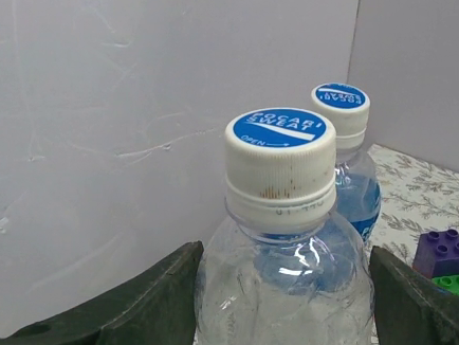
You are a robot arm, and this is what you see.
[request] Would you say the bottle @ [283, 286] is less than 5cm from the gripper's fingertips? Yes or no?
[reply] yes
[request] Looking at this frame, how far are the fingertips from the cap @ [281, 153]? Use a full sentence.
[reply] Measured from the fingertips, the cap @ [281, 153] is 5.9cm away.
